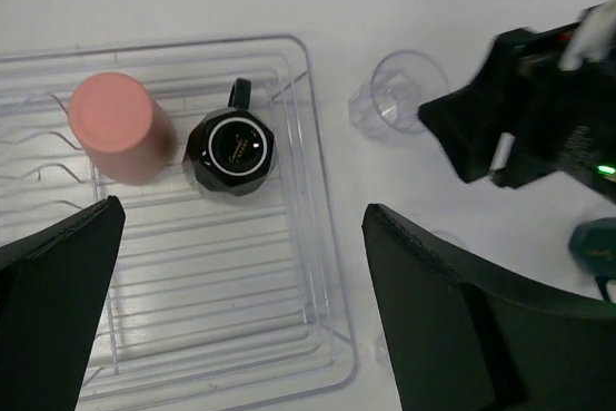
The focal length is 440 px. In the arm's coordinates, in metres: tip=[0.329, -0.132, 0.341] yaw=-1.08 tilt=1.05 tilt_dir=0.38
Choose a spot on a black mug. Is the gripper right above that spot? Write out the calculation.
Black mug: pixel (230, 153)
Spot straight below the gripper: (195, 222)
Error right in the picture ≈ 0.019 m
Error up in the picture ≈ 0.053 m
Picture right, in the arm's axes = (cos(yaw), sin(yaw)) = (cos(-1.08), sin(-1.08)) = (0.471, -0.882)
Picture up, in the arm's axes = (-sin(yaw), cos(yaw)) = (0.882, 0.471)
Move = error right · picture right + error up · picture up = 0.019 · (0.471, -0.882) + 0.053 · (0.882, 0.471) = (0.056, 0.008) m
Target = tip + move = (0.329, -0.132) + (0.056, 0.008) = (0.385, -0.124) m
Length of the move = √(0.056² + 0.008²) = 0.057 m
Lined up (within 0.02 m)? 0.057 ≥ 0.02, so no
